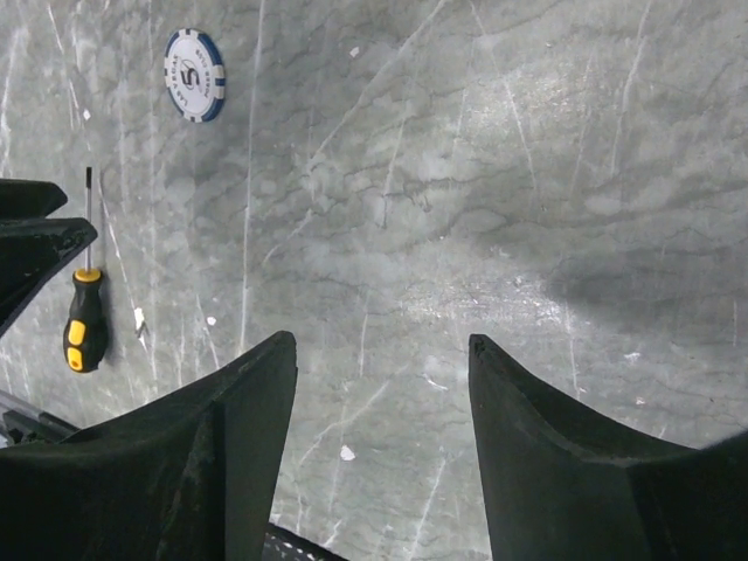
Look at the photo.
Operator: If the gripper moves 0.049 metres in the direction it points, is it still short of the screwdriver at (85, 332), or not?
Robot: yes
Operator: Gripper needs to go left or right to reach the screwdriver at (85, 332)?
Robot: left
